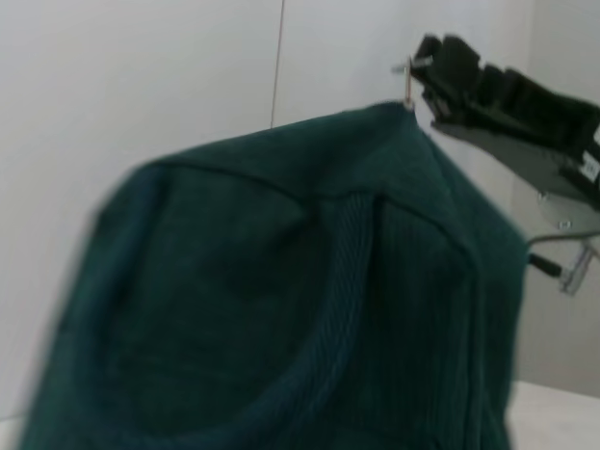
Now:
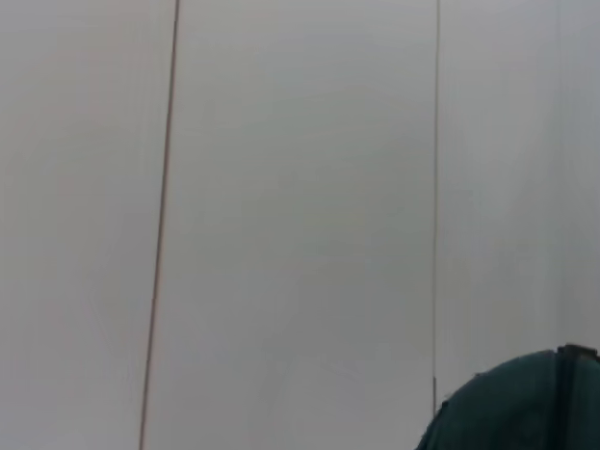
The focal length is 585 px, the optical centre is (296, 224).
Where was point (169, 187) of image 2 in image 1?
out of view
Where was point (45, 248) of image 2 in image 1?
out of view
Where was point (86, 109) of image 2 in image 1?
out of view
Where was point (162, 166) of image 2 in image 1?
out of view
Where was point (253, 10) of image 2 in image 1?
out of view
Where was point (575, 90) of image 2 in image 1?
out of view
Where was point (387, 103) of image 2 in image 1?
out of view
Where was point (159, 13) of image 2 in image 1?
out of view
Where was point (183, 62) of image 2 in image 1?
out of view
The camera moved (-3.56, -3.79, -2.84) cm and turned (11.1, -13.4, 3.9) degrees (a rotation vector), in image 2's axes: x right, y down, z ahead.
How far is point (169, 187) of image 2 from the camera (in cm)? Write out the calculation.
Match in image 1: out of view, so can't triangulate
Estimated depth ~ 47.8 cm
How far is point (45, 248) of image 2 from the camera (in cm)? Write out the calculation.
Match in image 1: out of view, so can't triangulate
Estimated depth ~ 41.0 cm
